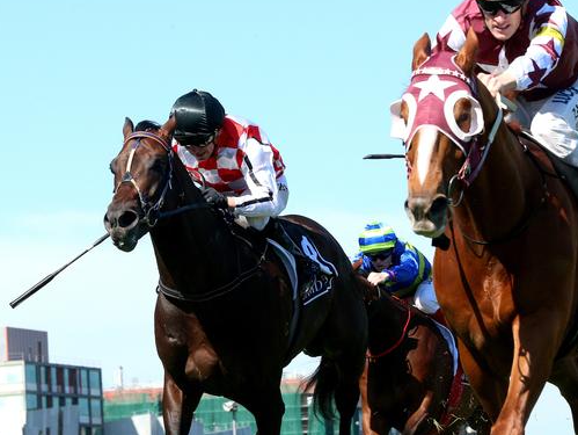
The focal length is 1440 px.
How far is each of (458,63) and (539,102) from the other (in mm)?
1694

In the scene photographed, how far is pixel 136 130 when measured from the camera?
9674mm

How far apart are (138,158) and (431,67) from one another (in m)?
2.83

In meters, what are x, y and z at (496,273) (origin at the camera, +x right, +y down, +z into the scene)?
(1.07, 0.29, 7.45)

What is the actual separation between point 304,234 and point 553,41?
13.4 ft

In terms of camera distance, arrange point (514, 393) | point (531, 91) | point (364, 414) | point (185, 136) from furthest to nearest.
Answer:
point (364, 414) → point (185, 136) → point (531, 91) → point (514, 393)

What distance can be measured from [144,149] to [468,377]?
2.74m

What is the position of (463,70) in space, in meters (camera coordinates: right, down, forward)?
(0.85, -0.71, 7.00)

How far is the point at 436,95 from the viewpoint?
6.80 m

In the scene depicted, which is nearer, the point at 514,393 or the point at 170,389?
the point at 514,393

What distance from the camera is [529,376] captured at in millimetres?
6973

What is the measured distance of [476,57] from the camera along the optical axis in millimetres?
7837

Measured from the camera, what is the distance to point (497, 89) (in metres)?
7.53

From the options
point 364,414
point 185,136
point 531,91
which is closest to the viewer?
point 531,91

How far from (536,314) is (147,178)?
3005mm

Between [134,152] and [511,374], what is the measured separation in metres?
3.30

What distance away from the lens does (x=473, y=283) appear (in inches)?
297

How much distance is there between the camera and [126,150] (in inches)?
370

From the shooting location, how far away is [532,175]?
7.65 metres

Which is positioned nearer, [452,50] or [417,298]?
[452,50]

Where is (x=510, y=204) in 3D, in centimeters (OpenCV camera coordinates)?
(114, -7, 745)

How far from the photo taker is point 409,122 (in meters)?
6.76

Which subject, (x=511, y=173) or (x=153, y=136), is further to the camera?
(x=153, y=136)
